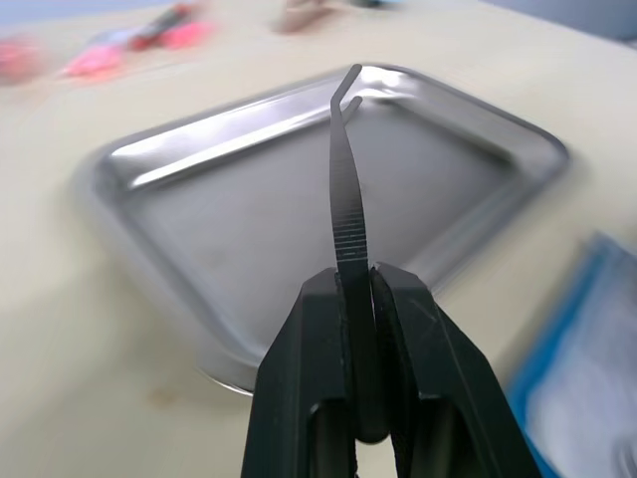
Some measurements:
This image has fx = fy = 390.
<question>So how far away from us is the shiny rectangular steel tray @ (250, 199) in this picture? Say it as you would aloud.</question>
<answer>Twenty-seven centimetres</answer>
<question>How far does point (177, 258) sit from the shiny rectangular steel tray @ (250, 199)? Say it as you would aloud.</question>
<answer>Seven centimetres</answer>
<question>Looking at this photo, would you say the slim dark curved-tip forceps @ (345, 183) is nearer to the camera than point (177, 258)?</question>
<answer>Yes</answer>
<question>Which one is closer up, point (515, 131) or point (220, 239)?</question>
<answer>Point (220, 239)</answer>
